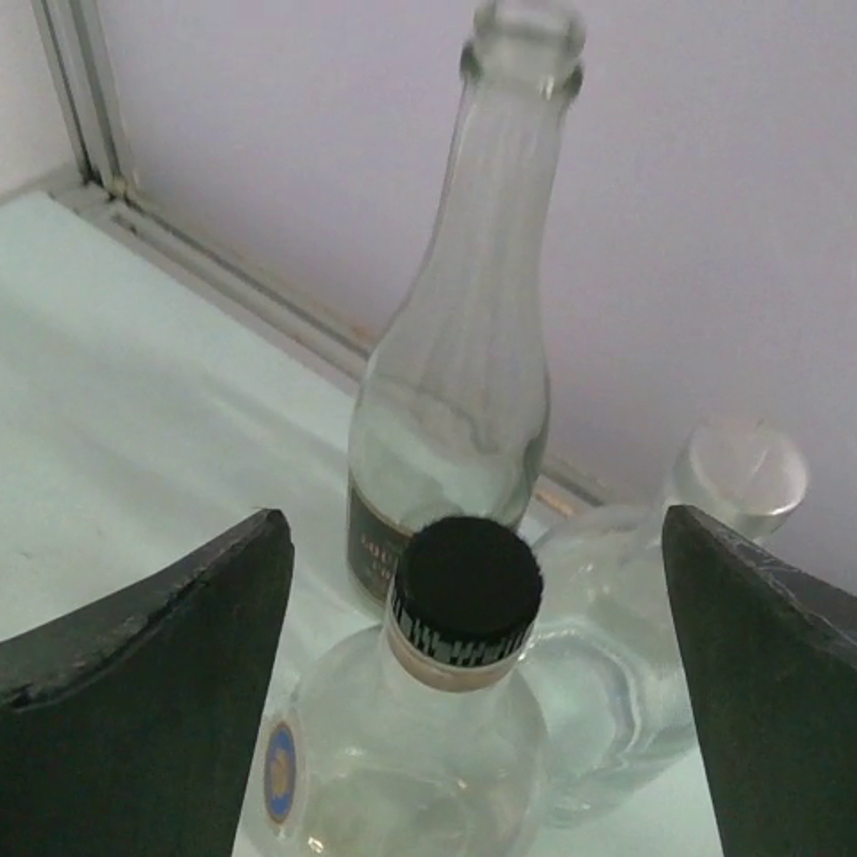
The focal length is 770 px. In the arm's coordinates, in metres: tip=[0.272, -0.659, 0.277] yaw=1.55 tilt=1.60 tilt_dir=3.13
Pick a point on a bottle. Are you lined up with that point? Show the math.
Bottle: pixel (452, 400)
Going straight down, the gripper lands at: (468, 523)
Gap right in the image ≈ 0.005 m (as if seen from straight overhead; perspective puts the point's pixel left of the landing spot)
Gap up in the image ≈ 0.097 m
Image right, in the arm's axes = (cos(yaw), sin(yaw)) = (cos(1.55), sin(1.55)) = (0.021, 1.000)
Image up, in the arm's axes = (-sin(yaw), cos(yaw)) = (-1.000, 0.021)
Move = gap right · image right + gap up · image up = 0.005 · (0.021, 1.000) + 0.097 · (-1.000, 0.021) = (-0.097, 0.007) m
Target = tip + move = (0.272, -0.659) + (-0.097, 0.007) = (0.175, -0.652) m
Length of the move = √((-0.097)² + 0.007²) = 0.097 m
Lined up (within 0.02 m)? 0.097 ≥ 0.02, so no
